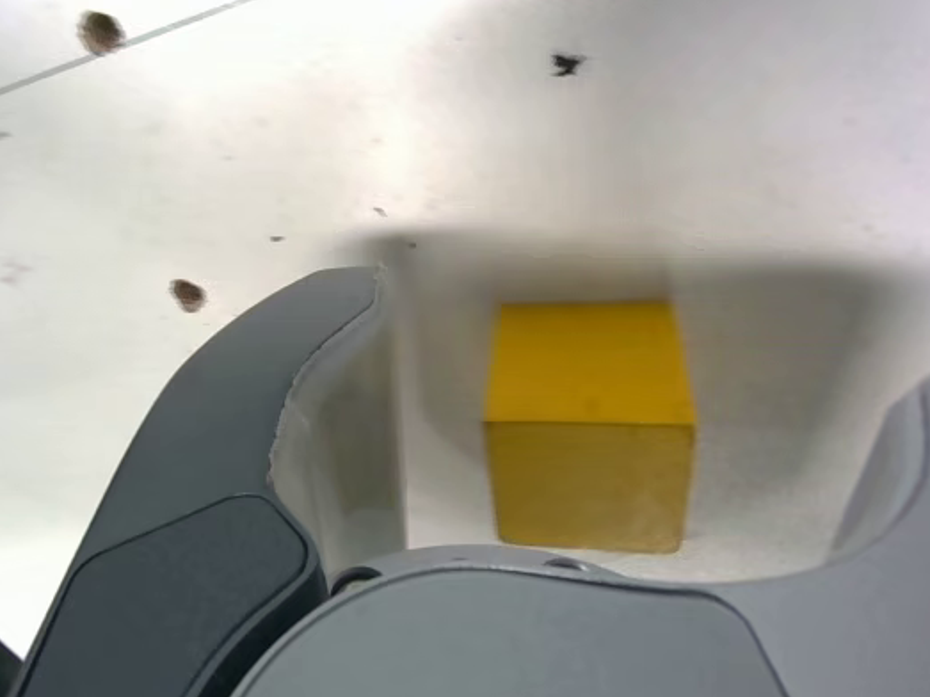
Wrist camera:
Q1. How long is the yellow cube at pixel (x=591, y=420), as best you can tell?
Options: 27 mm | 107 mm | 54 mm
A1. 54 mm

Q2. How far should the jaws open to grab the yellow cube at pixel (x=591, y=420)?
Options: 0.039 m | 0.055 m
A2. 0.039 m

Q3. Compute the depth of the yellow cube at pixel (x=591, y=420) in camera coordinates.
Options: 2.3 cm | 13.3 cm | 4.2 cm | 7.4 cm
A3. 13.3 cm

